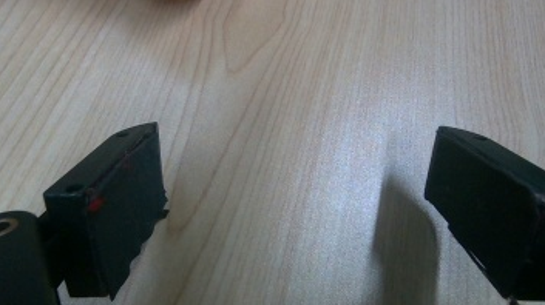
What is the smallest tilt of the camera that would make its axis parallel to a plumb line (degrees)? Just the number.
24
